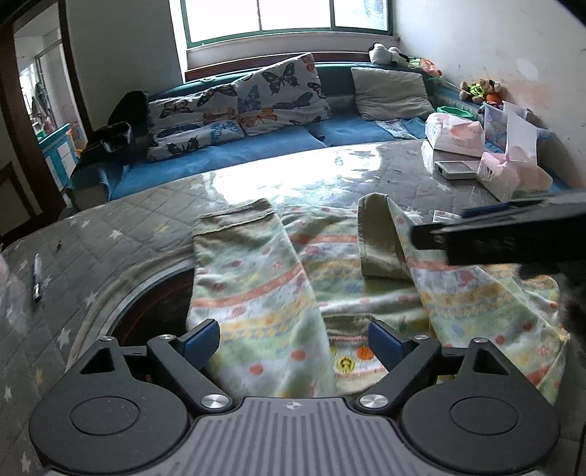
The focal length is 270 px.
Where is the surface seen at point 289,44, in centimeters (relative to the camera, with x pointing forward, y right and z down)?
(186.7, -5.3, -189.8)

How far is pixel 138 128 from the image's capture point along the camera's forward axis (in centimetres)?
134.9

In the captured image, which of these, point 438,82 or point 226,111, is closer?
point 226,111

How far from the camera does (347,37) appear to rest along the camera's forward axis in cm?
189.8

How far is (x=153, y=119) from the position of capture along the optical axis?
137.7 cm

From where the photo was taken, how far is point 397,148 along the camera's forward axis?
0.452m

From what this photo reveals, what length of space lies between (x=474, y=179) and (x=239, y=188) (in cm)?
38.1

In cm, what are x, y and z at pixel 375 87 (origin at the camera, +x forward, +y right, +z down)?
(156.2, 56.1, -118.8)

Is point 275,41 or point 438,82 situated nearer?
point 438,82

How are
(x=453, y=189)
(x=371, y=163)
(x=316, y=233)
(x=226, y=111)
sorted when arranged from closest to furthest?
(x=316, y=233) < (x=453, y=189) < (x=371, y=163) < (x=226, y=111)

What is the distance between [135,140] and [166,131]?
228 millimetres

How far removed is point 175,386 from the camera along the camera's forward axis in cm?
6.8

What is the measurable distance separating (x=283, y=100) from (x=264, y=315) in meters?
1.647

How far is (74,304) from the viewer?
24.2 centimetres

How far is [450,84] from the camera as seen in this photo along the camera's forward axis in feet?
4.933

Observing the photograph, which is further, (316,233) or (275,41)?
(275,41)

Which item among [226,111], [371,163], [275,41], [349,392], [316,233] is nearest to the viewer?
[349,392]

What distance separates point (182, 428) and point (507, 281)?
11.38 inches

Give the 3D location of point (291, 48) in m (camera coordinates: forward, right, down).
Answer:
(1.890, -0.030, -1.869)

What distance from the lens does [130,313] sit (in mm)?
235

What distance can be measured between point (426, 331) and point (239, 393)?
148mm

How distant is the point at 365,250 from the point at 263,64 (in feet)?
6.995

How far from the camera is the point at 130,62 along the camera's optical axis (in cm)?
121.4
